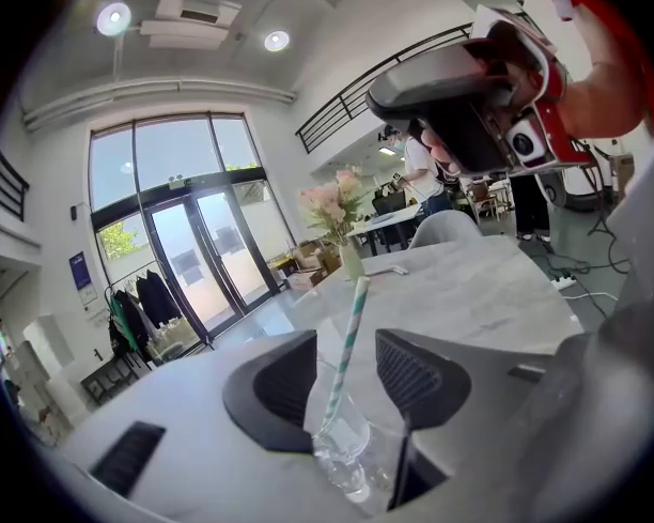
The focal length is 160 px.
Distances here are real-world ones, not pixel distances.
d(pixel <321, 132>, pixel <290, 232>)	9.2 feet
estimated depth of pixel <290, 232>	12.5 feet
closest to lens, pixel <321, 132> or pixel <222, 262>	pixel <222, 262>
